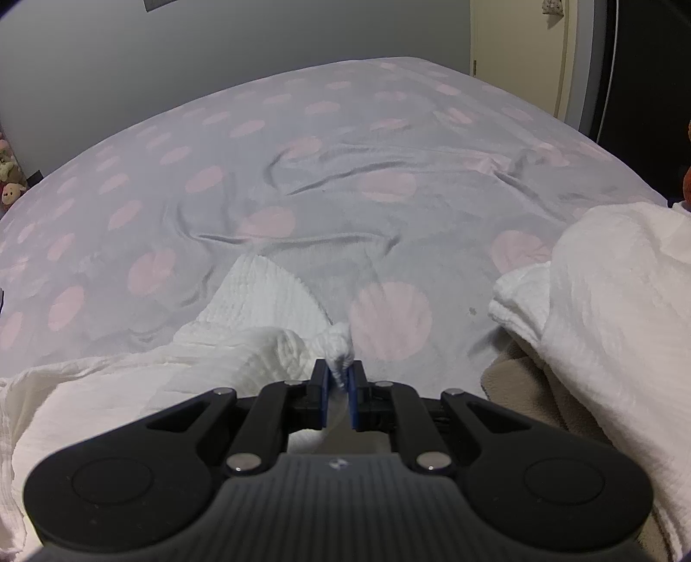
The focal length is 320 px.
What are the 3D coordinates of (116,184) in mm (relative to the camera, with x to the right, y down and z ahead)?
(-446, -211, 509)

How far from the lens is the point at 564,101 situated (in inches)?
43.64

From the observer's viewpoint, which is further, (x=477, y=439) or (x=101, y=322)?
(x=101, y=322)

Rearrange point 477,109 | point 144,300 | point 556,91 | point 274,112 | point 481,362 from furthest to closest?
point 556,91
point 274,112
point 477,109
point 144,300
point 481,362

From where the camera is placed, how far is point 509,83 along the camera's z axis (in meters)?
1.432

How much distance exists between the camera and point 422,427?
0.069 meters

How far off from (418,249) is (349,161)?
0.185m

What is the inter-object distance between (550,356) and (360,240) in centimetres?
20.0

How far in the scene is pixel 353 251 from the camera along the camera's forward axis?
0.293m

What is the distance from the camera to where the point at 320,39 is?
1412mm

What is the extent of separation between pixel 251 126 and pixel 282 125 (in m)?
0.072

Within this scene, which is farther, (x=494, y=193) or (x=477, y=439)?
(x=494, y=193)

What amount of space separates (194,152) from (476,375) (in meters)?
0.577

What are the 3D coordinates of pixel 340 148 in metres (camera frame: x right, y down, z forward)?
(0.002, -0.203, 0.433)

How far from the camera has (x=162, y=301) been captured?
11.20 inches

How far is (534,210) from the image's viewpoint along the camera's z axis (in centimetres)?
31.5

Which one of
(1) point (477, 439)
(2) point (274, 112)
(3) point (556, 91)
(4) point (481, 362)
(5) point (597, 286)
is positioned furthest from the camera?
(3) point (556, 91)

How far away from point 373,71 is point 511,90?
1279 mm

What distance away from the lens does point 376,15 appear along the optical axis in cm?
134.9

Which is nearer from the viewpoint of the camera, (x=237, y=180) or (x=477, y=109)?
(x=237, y=180)

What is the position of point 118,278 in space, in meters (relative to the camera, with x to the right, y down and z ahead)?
(-0.262, -0.014, 0.319)

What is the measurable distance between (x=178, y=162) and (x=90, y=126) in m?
1.658

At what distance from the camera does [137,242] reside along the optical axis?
36.1cm
